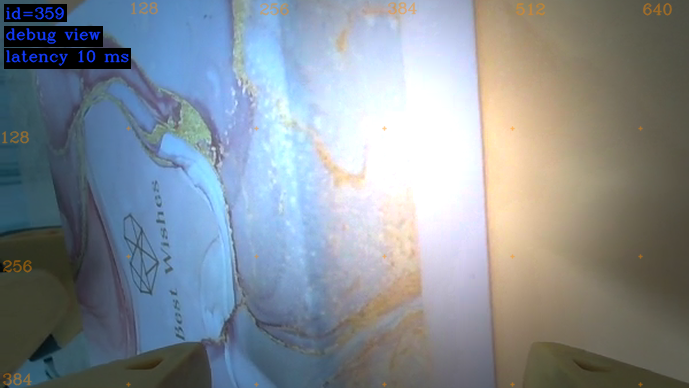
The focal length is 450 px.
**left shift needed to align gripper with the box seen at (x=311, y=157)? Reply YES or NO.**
YES

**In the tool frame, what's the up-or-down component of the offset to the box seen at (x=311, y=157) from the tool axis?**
Moving 4.7 cm up aligns it.

